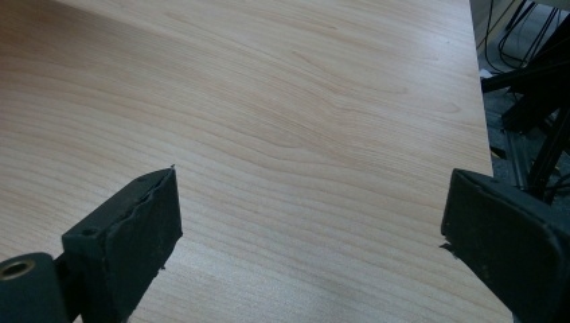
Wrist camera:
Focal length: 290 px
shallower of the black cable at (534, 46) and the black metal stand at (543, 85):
the black metal stand
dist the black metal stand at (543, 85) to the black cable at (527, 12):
1422 mm
